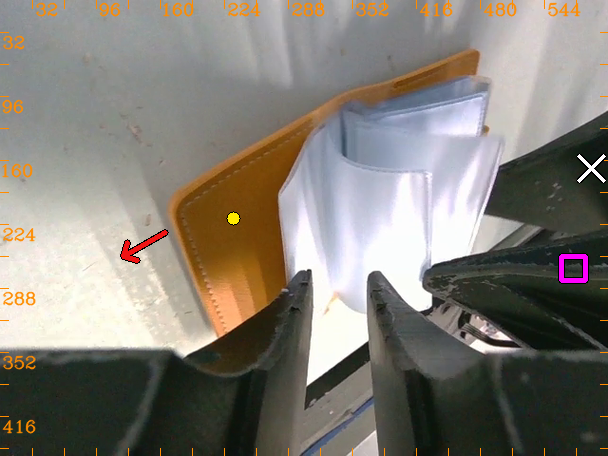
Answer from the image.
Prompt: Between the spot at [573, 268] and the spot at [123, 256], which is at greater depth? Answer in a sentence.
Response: The spot at [123, 256] is more distant.

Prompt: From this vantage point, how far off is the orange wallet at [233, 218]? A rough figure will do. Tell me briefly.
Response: 0.15 metres, roughly.

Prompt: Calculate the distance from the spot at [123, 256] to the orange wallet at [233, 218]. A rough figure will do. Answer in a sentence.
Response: The distance is about 0.04 metres.

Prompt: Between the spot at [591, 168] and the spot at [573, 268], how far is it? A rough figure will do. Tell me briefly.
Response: Approximately 0.07 metres.

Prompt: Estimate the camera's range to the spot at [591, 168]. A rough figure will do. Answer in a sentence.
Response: That's 0.16 metres.

